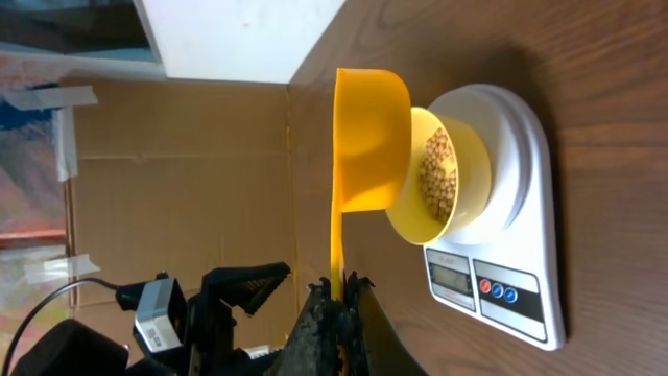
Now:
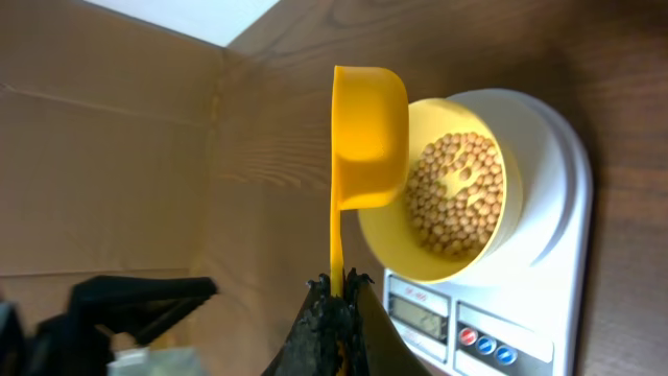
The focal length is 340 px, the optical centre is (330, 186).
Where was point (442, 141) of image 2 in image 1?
[435, 134]
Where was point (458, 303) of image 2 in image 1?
[473, 260]
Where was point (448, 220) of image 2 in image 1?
[448, 195]
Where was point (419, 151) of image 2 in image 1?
[422, 146]
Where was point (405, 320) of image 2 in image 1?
[443, 283]
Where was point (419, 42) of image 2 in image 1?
[420, 54]
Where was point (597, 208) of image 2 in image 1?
[559, 164]
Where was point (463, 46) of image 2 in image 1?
[451, 51]
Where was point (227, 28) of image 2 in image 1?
[285, 69]
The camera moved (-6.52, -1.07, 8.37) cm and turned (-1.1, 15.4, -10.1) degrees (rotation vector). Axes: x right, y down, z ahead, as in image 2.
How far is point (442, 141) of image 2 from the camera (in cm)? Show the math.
Same point in image 1: (435, 134)
Lens distortion: small
Corrected for the turn = (435, 134) rotated by (1.1, -15.4, 10.1) degrees = (349, 140)
Parallax in x = 349 - 442 = -93 px
Pixels from centre = 349 - 330 = 19 px
Depth = (focal length * move right - pixels from centre * move ahead) / parallax = (340 * (-6.52) - 19 * 8.37) / (-93) = (-2216.8 - 159.03) / (-93) = -2375.83 / (-93) = 25.5 cm
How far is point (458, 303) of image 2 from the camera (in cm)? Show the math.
Same point in image 1: (473, 260)
Lens distortion: small
Corrected for the turn = (473, 260) rotated by (1.1, -15.4, 10.1) degrees = (361, 263)
Parallax in x = 361 - 458 = -97 px
Pixels from centre = 361 - 330 = 31 px
Depth = (focal length * move right - pixels from centre * move ahead) / parallax = (340 * (-6.52) - 31 * 8.37) / (-97) = (-2216.8 - 259.47) / (-97) = -2476.27 / (-97) = 25.5 cm
